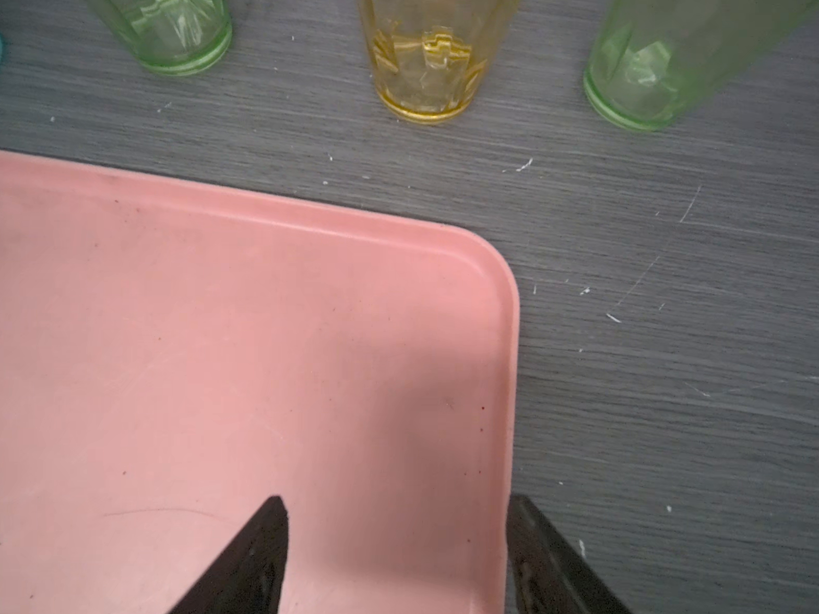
1. Suppose the salmon-pink tray at pixel (189, 349) moved straight down the image without any sideways drift. Would it end up in the left half of the frame?
Yes.
2. Would pulling the short green faceted tumbler at pixel (673, 44) to the right bring it closer to the centre of the photo?
No.
